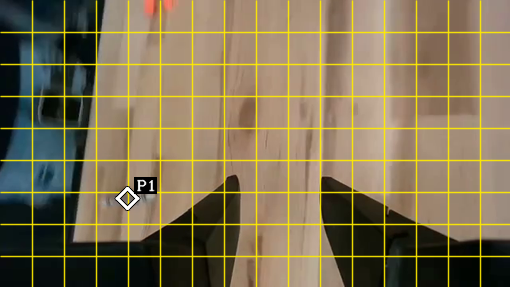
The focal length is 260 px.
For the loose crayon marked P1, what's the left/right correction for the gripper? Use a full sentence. I need to move sideways to line up with the loose crayon marked P1, and the move is 156mm left.
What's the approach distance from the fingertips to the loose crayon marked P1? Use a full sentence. Ignoring sideways offset, the loose crayon marked P1 is ahead of the fingertips along the gripper's pointing direction by 147mm.
